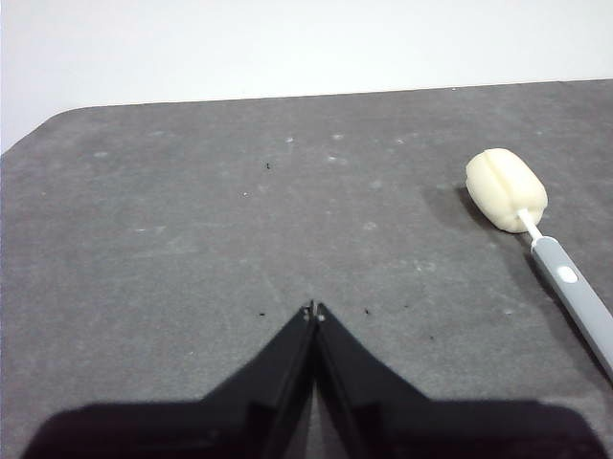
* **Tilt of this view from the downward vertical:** 57°
